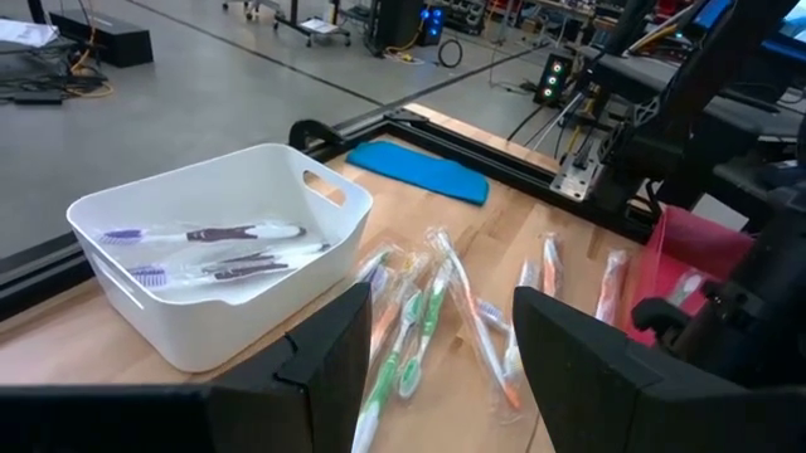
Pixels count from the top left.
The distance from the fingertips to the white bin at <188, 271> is 11 in.
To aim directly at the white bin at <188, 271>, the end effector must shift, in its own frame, down.
